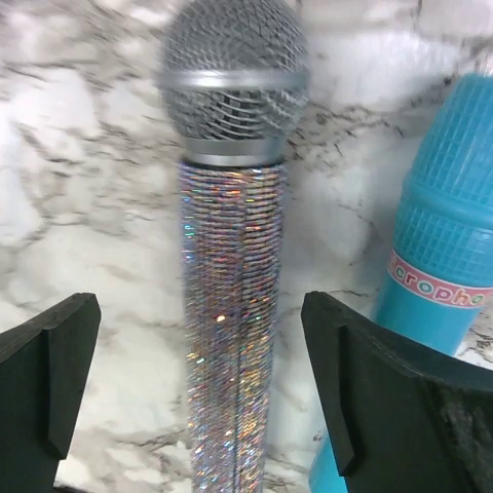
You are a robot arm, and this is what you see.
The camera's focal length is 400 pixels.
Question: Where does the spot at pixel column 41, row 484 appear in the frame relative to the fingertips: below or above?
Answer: In the frame, the spot at pixel column 41, row 484 is below the fingertips.

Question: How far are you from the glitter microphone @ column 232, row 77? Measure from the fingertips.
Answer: I'd put it at 78 mm.

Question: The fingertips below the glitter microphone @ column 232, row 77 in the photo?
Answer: Yes.

